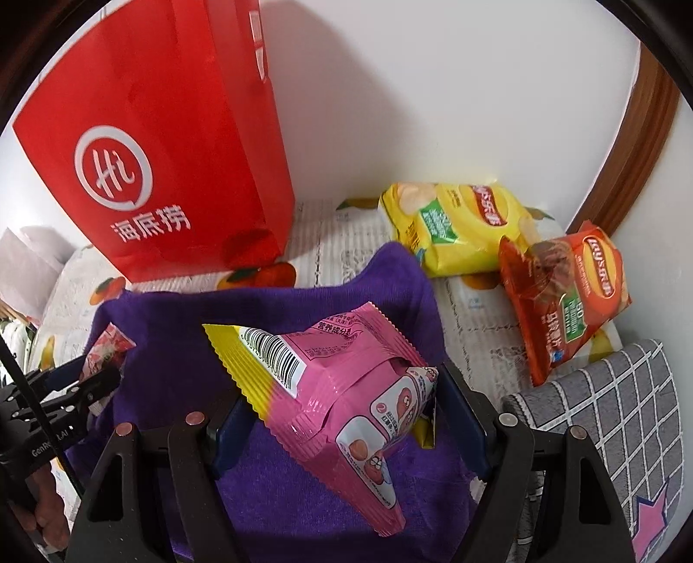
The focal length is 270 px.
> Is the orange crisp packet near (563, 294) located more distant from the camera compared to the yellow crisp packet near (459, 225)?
No
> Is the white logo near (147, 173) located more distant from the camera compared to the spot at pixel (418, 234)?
No
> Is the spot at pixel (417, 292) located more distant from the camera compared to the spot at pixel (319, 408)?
Yes
